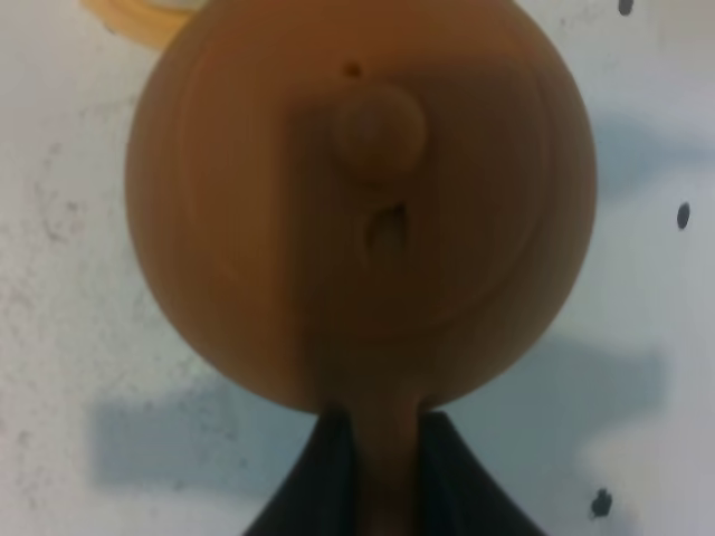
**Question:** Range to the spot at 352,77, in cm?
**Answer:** 13.7 centimetres.

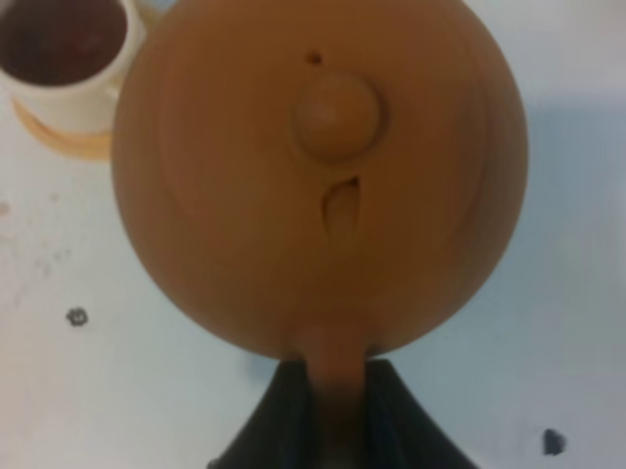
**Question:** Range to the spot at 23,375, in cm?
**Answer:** 21.6 centimetres.

